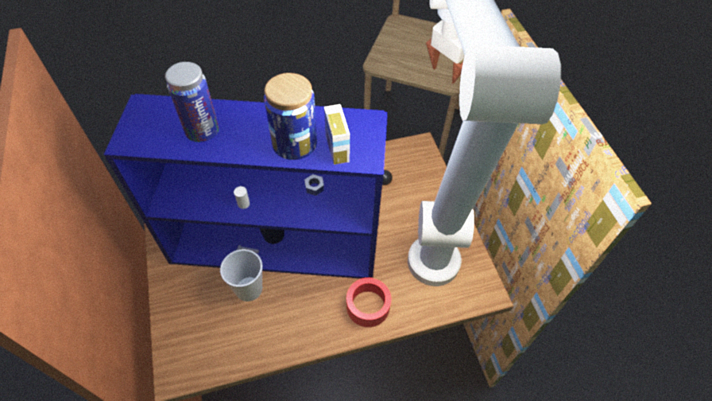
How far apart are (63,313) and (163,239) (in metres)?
0.335

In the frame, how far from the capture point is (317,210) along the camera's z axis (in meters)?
1.116

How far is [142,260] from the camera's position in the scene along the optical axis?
1.471 meters

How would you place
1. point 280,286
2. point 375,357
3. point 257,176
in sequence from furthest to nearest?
point 375,357 → point 280,286 → point 257,176

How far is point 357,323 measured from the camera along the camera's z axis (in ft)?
3.902

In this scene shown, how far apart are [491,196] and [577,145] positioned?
1.559ft

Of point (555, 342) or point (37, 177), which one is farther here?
point (555, 342)

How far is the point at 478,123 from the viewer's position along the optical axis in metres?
0.726

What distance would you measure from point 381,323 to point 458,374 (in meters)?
0.879

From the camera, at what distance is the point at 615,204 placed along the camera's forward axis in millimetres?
1000

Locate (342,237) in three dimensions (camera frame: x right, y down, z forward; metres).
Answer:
(-0.033, 0.094, 1.315)

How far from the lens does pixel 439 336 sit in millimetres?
2012

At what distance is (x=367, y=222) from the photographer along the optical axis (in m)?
1.101

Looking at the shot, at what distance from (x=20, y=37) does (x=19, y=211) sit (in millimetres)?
363

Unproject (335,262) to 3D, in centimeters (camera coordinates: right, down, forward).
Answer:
(-5.0, 15.3, 127.3)

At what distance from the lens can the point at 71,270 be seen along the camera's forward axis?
3.143 ft

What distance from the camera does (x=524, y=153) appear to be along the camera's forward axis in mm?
1298

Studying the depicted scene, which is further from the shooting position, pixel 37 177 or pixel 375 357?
pixel 375 357

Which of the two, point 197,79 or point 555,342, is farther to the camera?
point 555,342

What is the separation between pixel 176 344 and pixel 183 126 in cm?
52.3

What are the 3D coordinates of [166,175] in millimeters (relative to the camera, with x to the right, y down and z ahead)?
(-425, -56, 1163)

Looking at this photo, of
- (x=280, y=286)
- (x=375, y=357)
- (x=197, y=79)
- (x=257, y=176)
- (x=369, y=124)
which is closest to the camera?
(x=197, y=79)

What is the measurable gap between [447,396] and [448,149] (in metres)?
1.182
